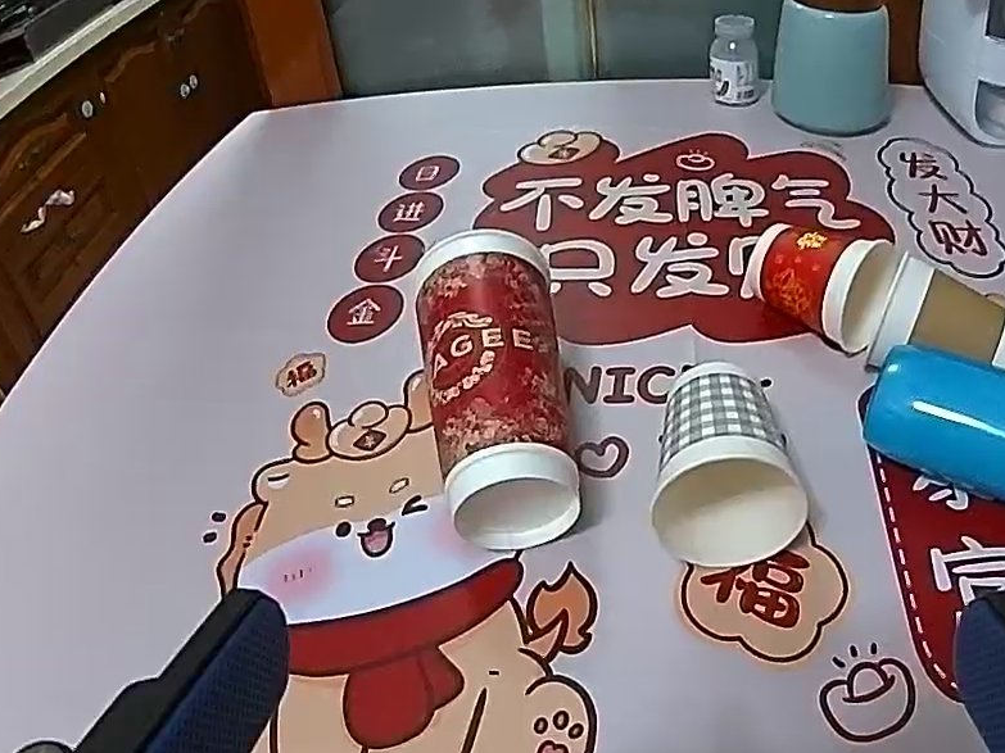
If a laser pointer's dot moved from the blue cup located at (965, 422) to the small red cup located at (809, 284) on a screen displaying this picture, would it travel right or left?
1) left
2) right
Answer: 1)
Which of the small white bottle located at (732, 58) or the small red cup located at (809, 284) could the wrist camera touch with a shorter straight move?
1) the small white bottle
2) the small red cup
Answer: 2)
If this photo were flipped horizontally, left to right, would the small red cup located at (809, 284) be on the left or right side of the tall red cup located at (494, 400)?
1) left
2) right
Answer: 1)
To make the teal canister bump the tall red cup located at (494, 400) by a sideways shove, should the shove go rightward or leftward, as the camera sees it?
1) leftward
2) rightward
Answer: 1)
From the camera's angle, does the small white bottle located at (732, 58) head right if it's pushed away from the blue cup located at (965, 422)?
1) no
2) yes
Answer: 1)
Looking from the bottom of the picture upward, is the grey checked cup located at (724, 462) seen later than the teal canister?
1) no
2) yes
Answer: 1)
